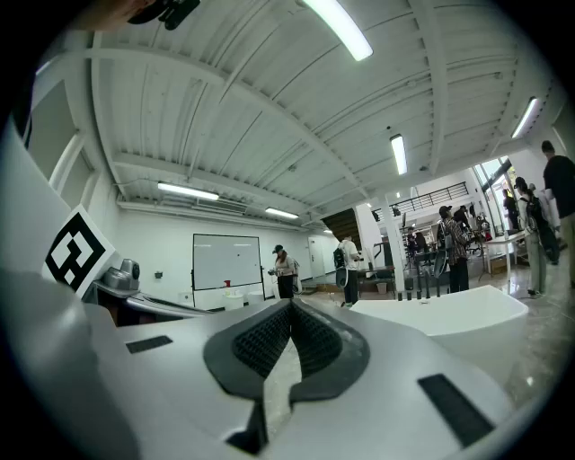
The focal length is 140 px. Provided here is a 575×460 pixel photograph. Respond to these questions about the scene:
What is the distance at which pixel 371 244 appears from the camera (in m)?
4.055

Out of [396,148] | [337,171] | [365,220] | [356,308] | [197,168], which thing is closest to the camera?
[356,308]

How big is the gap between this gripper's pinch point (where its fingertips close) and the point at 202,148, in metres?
2.649

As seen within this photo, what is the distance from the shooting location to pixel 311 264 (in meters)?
5.849

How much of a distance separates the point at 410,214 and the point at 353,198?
190.5cm

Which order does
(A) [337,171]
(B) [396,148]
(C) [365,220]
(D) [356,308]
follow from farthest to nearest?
(C) [365,220] > (A) [337,171] > (B) [396,148] > (D) [356,308]

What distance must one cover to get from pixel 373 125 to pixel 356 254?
8.512 ft

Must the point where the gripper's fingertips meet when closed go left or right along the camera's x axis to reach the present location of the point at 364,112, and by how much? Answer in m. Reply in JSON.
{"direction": "right", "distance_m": 1.092}

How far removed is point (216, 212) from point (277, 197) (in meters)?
1.749

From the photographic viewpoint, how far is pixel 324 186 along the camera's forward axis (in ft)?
11.198

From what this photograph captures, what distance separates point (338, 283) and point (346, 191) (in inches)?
95.66

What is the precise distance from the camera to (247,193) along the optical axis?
2988 mm

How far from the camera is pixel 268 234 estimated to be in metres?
5.021

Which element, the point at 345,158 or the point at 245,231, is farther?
the point at 245,231

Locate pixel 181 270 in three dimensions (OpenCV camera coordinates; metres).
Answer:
(-2.830, 1.032, 2.897)

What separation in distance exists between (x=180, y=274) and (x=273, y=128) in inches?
151.96

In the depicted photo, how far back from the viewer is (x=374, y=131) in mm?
1778

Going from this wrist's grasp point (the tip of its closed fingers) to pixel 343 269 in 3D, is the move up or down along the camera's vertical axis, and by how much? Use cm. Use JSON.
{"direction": "down", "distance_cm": 78.7}

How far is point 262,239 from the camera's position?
4809mm

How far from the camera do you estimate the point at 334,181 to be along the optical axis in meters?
3.181

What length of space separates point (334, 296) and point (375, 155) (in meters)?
3.825

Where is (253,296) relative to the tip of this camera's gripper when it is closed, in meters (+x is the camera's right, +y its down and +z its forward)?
(-0.974, 1.699, 3.290)

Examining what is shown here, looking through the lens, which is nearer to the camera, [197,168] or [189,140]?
[189,140]

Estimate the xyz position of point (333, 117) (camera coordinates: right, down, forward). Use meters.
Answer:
(0.634, -1.662, 1.590)

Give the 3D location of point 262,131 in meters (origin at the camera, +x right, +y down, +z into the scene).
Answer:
(-0.410, -1.490, 1.748)

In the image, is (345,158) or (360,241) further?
(360,241)

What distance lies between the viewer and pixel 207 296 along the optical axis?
9.947 ft
